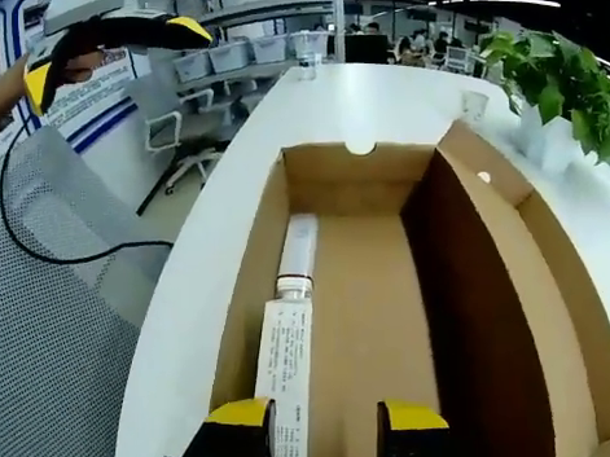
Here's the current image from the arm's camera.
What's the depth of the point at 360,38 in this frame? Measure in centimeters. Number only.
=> 211.2
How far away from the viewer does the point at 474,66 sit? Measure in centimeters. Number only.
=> 390.9
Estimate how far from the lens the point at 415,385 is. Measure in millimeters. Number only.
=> 161
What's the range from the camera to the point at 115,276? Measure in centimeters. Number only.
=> 23.5
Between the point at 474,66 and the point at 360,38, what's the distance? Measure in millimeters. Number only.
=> 3539
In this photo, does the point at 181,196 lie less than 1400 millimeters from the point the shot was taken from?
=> nope
